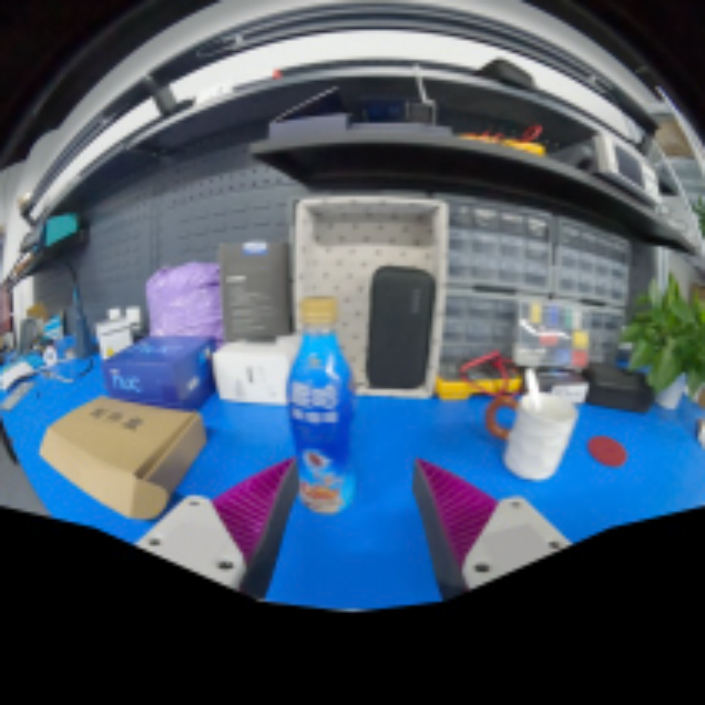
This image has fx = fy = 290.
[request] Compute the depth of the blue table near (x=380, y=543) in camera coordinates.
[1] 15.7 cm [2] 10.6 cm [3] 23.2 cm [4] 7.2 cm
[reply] [3] 23.2 cm
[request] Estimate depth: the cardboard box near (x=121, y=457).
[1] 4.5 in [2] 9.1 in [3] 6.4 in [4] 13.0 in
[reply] [2] 9.1 in
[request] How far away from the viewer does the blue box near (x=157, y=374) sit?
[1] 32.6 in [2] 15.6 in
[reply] [2] 15.6 in
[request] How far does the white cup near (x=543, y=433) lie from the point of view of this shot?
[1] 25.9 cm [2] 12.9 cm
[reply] [1] 25.9 cm
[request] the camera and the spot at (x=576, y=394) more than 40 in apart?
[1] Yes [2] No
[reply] [2] No
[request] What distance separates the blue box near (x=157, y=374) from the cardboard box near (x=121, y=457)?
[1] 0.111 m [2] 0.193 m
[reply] [2] 0.193 m
